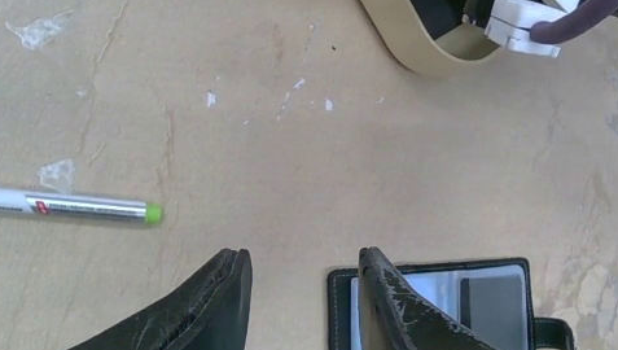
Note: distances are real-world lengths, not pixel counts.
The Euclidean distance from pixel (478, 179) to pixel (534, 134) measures 6.6 cm.
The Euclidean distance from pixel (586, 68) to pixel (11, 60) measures 40.1 cm.
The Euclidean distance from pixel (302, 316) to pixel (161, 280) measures 8.0 cm.
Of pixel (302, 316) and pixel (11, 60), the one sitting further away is pixel (302, 316).
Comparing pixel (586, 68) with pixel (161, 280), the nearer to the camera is pixel (161, 280).
